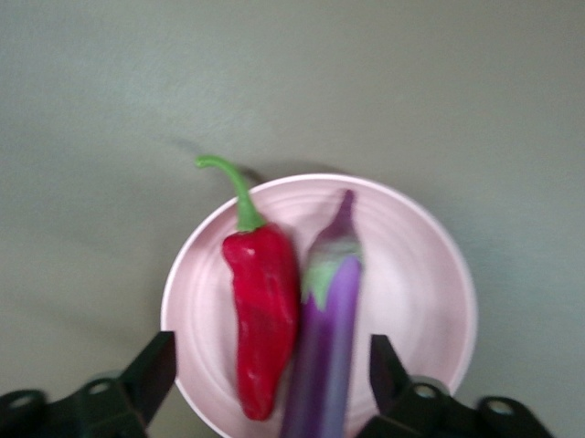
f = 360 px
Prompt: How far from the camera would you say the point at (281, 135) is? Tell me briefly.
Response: The point at (281, 135) appears at a camera distance of 9.1 inches.

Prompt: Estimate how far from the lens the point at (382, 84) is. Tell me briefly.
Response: Along the camera's viewing axis, the point at (382, 84) is 8.9 inches out.

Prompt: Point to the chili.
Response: (263, 310)

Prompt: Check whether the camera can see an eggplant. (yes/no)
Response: Yes

